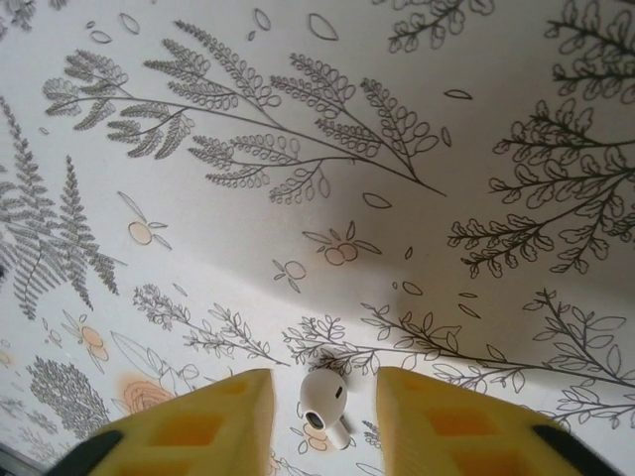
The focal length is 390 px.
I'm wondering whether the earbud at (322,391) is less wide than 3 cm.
Yes.
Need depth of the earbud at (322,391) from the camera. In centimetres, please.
10.8 cm.
